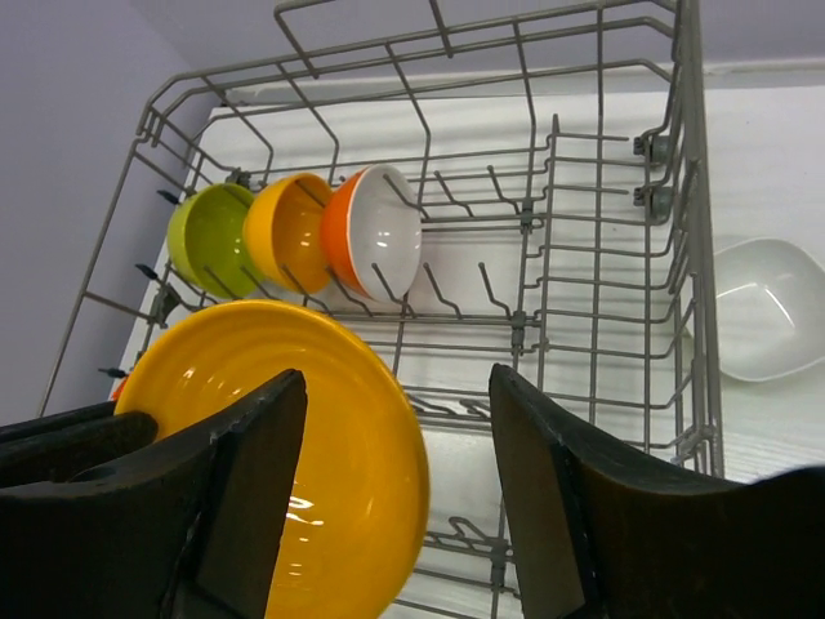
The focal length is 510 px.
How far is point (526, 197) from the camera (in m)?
0.475
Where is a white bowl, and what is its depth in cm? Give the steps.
Position in the image: (767, 310)
Opposite edges: (770, 239), (770, 379)
Apparent span = 379 - 239 = 140 px
Actual span ≈ 10.7 cm
Depth = focal length × actual span / apparent span = 510 × 10.7 / 140 = 39.0 cm
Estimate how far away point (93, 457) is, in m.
0.180
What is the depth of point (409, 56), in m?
0.427
